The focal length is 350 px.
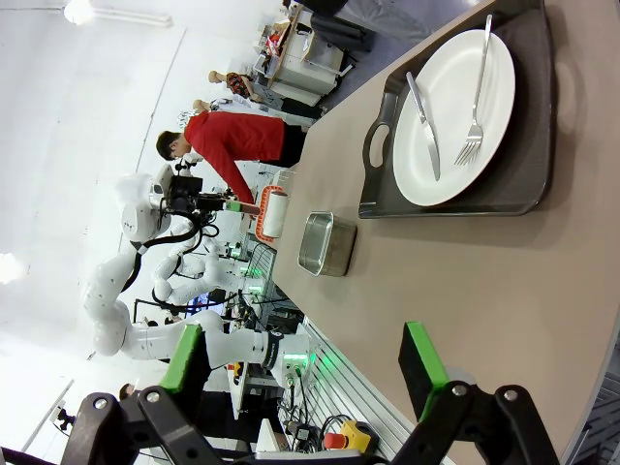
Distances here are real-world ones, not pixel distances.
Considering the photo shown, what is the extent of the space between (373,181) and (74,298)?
5.378 m

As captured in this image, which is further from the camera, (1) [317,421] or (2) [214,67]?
(2) [214,67]

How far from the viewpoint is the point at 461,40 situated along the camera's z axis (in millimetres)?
404

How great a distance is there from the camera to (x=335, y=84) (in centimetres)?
399.5

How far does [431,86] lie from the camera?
0.484 m

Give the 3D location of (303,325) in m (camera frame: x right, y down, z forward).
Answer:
(-0.026, 0.317, 1.268)

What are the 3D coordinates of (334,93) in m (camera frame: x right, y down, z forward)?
(0.305, -1.864, 4.227)

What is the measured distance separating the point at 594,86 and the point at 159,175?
839 mm

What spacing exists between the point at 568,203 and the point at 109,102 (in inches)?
208.81

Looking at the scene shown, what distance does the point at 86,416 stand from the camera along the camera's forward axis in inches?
2.99

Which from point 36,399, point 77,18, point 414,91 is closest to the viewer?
point 414,91

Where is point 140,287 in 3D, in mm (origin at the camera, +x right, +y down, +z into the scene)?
(-2479, 694, 4708)

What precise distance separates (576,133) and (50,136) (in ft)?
18.257

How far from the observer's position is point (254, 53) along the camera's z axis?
185.68 inches

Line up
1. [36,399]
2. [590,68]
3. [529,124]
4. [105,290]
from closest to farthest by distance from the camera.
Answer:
1. [590,68]
2. [529,124]
3. [105,290]
4. [36,399]

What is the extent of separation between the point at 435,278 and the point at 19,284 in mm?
5852

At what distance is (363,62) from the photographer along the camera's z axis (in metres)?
3.457

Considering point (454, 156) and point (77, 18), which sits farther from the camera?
point (77, 18)

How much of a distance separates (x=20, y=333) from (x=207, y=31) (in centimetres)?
550.1

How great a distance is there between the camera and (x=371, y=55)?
324.1 centimetres

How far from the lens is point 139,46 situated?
4125mm

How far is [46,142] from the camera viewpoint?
3.896 meters

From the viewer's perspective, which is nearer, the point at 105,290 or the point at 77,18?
the point at 105,290
